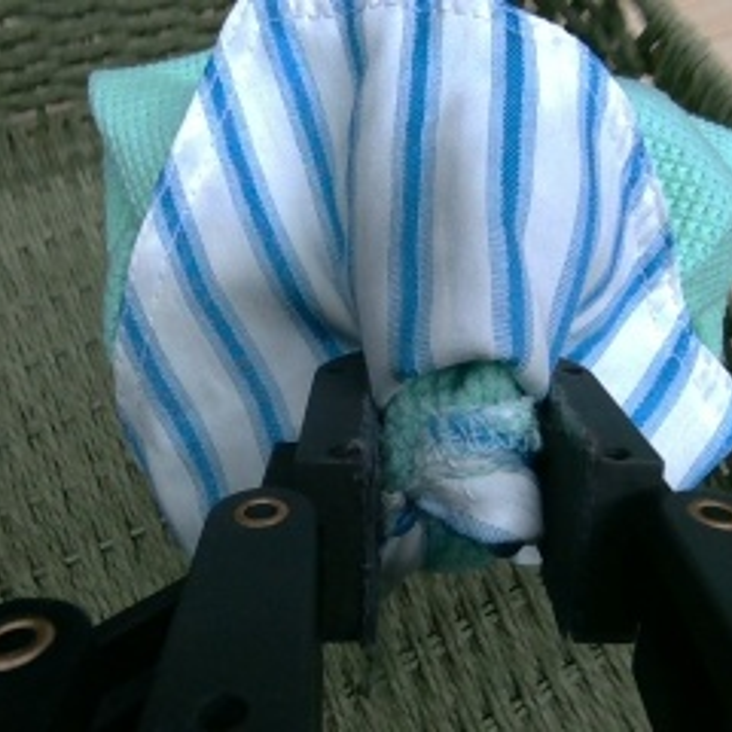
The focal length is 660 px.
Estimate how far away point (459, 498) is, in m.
0.086
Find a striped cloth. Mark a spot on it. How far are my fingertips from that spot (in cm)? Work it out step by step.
Where the fingertips would meet: at (446, 410), depth ≈ 11.4 cm
Striped cloth: at (407, 211), depth ≈ 8.7 cm
Forward = object depth - fingertip depth = 8.7 - 11.4 = -2.7 cm
Right of the fingertips ≈ -0.7 cm
Down from the fingertips ≈ -2.8 cm
Straight-line distance = sqrt(forward^2 + right^2 + down^2) = sqrt((-2.7)^2 + (-0.7)^2 + (-2.8)^2) = 4.0 cm
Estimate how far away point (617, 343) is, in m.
0.104
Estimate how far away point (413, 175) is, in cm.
8.7
